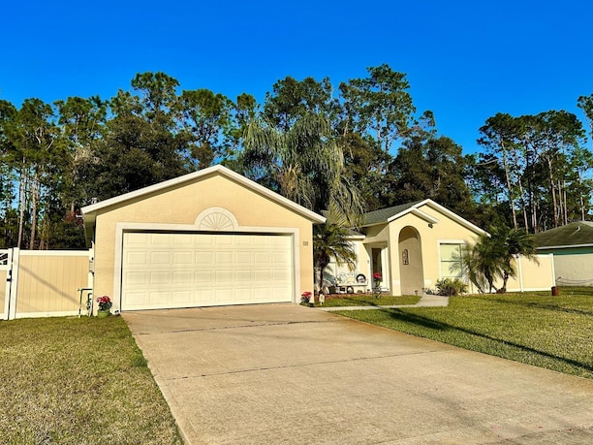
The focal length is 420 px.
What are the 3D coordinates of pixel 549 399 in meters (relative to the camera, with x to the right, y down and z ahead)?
(2.73, 1.91, 4.55)

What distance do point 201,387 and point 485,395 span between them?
325 centimetres

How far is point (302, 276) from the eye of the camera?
13700mm

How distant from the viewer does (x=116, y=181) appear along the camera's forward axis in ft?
86.4

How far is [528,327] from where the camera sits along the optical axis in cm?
913

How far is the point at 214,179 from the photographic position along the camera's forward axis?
42.3 ft

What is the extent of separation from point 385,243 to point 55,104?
1219 inches

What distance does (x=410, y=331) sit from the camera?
8.70 meters

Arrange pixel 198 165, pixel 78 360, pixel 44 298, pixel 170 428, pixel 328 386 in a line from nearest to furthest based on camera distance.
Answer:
pixel 170 428, pixel 328 386, pixel 78 360, pixel 44 298, pixel 198 165

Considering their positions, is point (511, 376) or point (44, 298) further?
point (44, 298)

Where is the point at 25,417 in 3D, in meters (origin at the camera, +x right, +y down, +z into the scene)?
(-2.61, 1.87, 4.04)

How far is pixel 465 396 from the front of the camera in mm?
4697

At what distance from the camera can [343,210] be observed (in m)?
19.0

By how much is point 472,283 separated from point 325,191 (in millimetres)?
7650

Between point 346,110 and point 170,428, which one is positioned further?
point 346,110

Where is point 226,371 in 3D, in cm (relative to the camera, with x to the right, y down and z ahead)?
(-95, 202, 569)

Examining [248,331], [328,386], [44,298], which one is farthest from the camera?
[44,298]

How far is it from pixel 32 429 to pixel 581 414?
5141 mm

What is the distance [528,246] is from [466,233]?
99.2 inches

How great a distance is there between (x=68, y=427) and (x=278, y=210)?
1025cm

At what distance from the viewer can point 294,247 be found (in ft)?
45.1

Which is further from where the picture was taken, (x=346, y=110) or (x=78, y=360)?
(x=346, y=110)

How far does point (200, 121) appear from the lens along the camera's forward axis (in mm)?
35331
